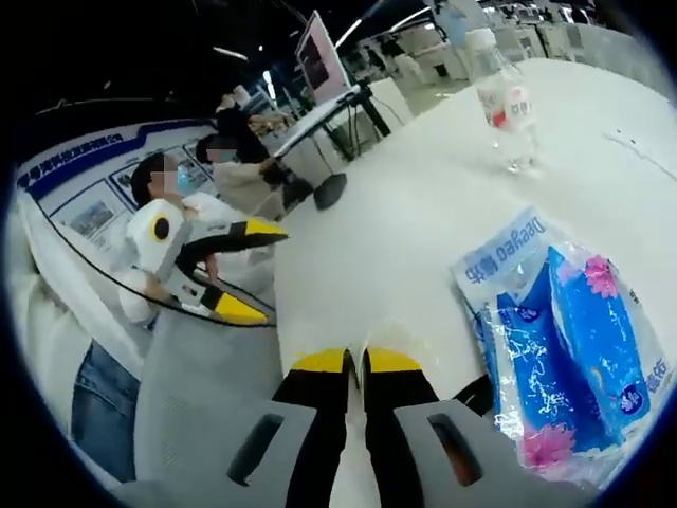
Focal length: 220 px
(1) Relative to the camera, is the spot at x=436, y=192 nearer than the spot at x=534, y=193?
Solution: no
(2) How far is the spot at x=202, y=246 from where the picture was taken?
Solution: 21.5 centimeters
(3) What's the depth of the spot at x=349, y=277 in this frame?
Solution: 27.6 centimeters
(4) What's the camera depth reading for the spot at x=529, y=236?
Solution: 14.5 centimeters
(5) Could you tell me how far apart the spot at x=349, y=277 and the spot at x=436, y=192 really are?
Solution: 16.1 centimeters
(6) Please report the distance between the lens and the spot at x=396, y=300.
Solution: 21.6 centimeters
